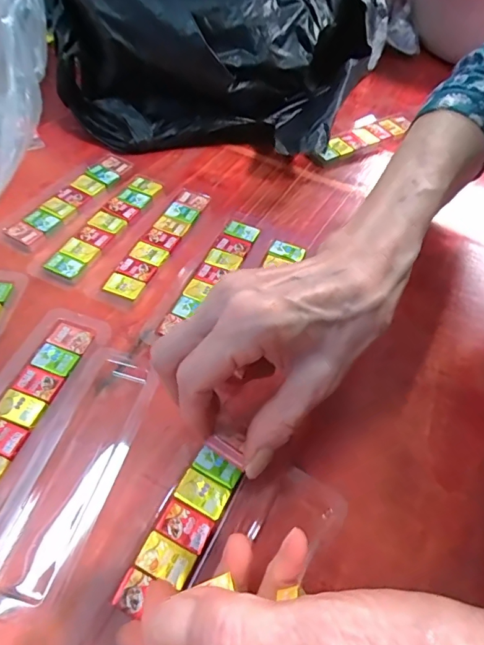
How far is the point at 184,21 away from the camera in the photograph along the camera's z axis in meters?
0.329

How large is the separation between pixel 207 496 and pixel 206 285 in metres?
0.140

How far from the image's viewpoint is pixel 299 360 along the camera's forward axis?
196 mm

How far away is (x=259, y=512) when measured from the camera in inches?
8.68

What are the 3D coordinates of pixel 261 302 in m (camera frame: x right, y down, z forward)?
(0.008, -0.008, 0.180)

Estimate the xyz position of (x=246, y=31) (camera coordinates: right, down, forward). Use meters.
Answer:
(0.004, -0.229, 0.337)

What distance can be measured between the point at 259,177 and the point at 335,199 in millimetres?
71

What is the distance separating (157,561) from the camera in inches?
7.87

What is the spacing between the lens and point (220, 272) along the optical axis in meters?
0.305

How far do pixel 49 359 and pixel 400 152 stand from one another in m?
0.261

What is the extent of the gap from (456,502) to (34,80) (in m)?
0.437

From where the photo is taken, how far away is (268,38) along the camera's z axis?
0.338 meters

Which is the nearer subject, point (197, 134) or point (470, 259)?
point (470, 259)

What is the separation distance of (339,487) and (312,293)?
4.34 inches

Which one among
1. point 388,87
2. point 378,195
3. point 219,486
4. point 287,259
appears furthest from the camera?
point 388,87

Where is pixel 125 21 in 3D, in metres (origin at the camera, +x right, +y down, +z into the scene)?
(-0.091, -0.235, 0.334)

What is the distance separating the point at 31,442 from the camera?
0.230 metres

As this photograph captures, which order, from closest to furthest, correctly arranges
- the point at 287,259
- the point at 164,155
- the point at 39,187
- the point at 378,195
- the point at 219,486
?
the point at 219,486 → the point at 378,195 → the point at 287,259 → the point at 39,187 → the point at 164,155

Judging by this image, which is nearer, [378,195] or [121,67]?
[378,195]

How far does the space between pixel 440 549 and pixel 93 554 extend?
0.172m

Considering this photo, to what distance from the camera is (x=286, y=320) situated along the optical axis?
0.584 feet

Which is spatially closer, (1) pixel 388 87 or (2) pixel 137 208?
(2) pixel 137 208

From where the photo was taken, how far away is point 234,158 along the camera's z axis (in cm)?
40.1
